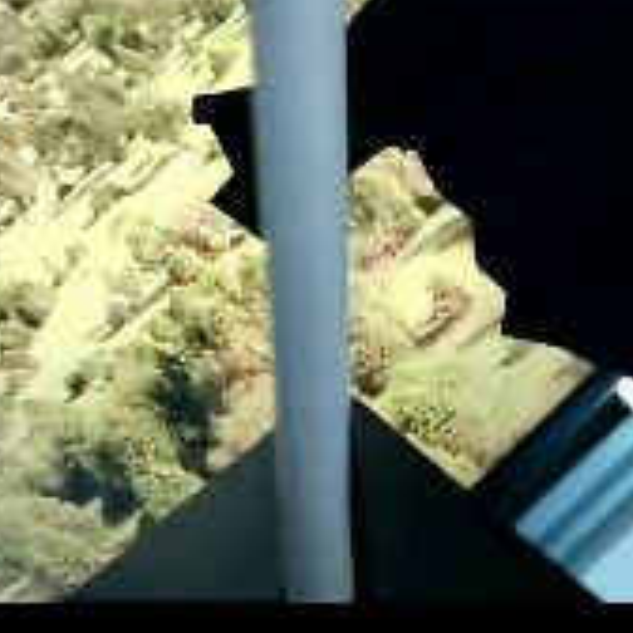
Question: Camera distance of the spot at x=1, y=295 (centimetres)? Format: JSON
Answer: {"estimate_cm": 40.6}

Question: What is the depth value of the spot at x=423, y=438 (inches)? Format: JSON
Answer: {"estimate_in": 17.5}

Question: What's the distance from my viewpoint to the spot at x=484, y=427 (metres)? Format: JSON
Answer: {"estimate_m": 0.448}

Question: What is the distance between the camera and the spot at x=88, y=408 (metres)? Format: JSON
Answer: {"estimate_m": 0.422}

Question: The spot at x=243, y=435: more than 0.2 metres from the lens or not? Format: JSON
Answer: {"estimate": true}

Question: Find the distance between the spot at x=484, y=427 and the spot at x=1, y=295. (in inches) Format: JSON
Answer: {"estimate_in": 9.3}

